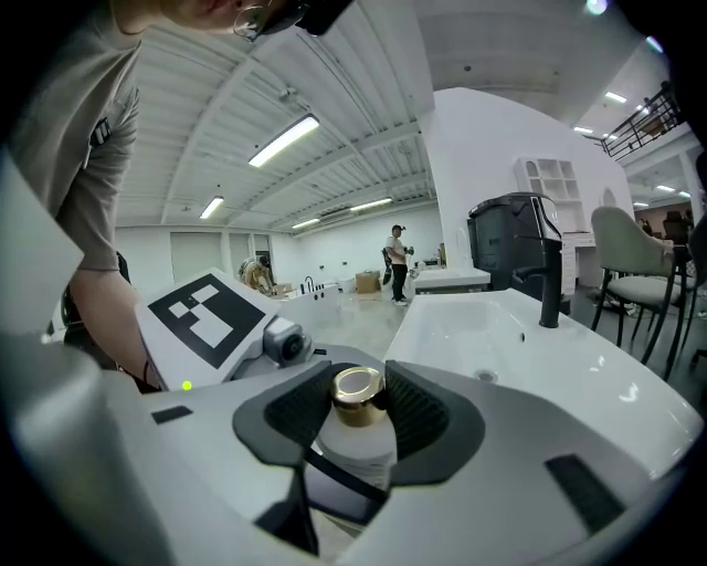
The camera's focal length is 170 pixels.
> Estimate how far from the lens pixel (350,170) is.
306 cm
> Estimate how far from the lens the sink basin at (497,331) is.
39 cm
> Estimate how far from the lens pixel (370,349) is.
205 cm
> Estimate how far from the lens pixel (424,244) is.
444 cm
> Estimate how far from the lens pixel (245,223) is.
436 cm
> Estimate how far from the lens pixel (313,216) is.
471 cm
